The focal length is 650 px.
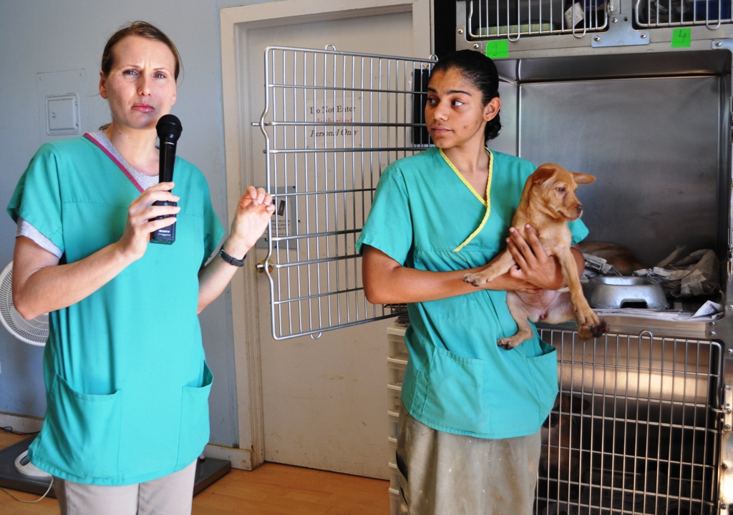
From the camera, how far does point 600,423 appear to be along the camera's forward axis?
1.79 metres

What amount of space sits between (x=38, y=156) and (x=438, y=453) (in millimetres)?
935

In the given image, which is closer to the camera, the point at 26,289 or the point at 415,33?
the point at 26,289

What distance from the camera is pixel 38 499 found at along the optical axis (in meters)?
2.68

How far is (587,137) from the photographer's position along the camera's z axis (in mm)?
2078

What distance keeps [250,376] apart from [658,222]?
71.5 inches

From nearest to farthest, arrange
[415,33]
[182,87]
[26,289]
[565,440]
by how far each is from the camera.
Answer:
[26,289]
[565,440]
[415,33]
[182,87]

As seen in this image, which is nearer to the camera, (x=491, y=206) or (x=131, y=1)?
(x=491, y=206)

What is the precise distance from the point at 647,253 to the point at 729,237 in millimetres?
532

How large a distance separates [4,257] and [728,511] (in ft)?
10.8

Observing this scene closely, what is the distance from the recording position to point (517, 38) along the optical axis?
163 centimetres

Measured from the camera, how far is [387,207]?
1342 mm

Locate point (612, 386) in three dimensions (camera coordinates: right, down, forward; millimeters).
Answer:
(638, 335, 1694)

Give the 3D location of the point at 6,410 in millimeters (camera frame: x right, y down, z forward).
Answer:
(-1891, 807, 3434)

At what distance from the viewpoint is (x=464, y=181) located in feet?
4.44

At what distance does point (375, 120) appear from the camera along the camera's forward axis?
103 inches

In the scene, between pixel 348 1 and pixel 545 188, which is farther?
pixel 348 1

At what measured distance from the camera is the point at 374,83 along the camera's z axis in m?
2.51

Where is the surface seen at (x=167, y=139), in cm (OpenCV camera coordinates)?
(-33, -20, 109)

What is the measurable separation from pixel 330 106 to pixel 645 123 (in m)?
1.24

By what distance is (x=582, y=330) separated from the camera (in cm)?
135

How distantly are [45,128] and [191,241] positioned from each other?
7.63ft

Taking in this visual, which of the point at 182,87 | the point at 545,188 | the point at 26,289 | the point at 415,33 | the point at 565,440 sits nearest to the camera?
the point at 26,289
